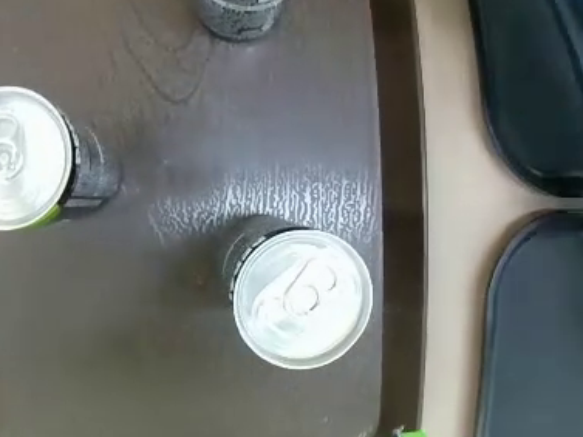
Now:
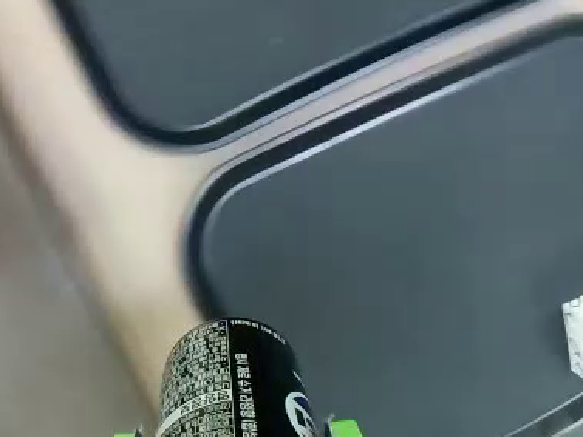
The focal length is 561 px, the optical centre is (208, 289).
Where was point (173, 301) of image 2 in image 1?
[454, 310]
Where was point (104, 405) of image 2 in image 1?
[342, 386]
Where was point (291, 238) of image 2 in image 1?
[559, 297]
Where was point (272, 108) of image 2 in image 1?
out of view
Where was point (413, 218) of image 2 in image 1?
out of view
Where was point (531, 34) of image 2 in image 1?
out of view
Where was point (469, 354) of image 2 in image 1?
out of view
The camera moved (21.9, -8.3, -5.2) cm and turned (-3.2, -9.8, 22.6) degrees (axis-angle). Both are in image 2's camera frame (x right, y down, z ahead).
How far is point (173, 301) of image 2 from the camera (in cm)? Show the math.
Match in image 1: (454, 310)
Lens distortion: too large to triangulate
Estimated depth ≈ 34.9 cm
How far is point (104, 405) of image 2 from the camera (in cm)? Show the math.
Match in image 1: (342, 386)
Lens distortion: small
Without the rotation = (342, 386) rotated by (3.2, 9.8, -22.6) degrees = (468, 278)
Parallax in x = 468 − 104 = 364 px
Pixels from centre = 468 − 208 = 260 px
Depth = (focal length × move right − pixels from centre × move ahead) ÷ parallax = (561 × 21.9 − 260 × (-5.2)) ÷ 364 = (12285.9 − (-1352)) ÷ 364 = 13637.9 ÷ 364 = 37.5 cm
